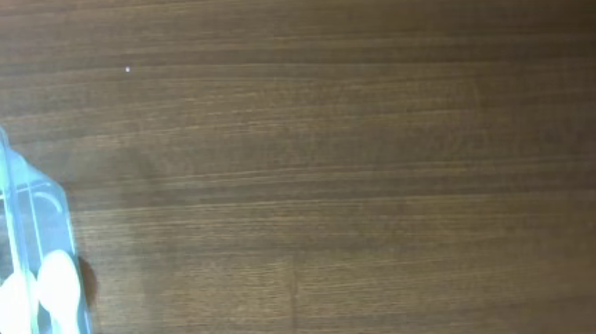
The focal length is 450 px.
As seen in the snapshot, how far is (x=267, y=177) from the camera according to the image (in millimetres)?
367

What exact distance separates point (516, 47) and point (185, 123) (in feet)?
0.97

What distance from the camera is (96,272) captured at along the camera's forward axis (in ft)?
1.11

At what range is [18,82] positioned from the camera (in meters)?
0.39

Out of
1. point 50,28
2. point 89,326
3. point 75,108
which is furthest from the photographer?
point 50,28

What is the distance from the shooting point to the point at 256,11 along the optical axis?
0.42m

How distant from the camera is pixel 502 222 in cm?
35.8

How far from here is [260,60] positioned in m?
0.40

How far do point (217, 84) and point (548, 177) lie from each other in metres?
0.28

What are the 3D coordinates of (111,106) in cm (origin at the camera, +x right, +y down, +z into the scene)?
(-16.4, -5.3, 38.6)

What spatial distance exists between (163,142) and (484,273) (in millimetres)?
277

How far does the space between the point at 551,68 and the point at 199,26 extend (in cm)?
31.0

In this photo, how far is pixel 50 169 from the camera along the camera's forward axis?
0.37 m

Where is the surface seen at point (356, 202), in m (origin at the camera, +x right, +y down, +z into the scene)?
(0.046, 0.029, 0.361)

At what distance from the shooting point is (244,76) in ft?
1.30

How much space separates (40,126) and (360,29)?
29.5cm

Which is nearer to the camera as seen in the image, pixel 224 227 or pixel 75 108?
pixel 224 227

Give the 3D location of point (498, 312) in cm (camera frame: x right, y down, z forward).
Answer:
(14.9, 10.9, 33.5)

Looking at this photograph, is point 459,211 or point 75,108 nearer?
point 459,211

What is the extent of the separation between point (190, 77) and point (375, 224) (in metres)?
0.20

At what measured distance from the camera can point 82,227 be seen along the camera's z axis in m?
0.35

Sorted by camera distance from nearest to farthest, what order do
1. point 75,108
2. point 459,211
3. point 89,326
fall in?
point 89,326
point 459,211
point 75,108
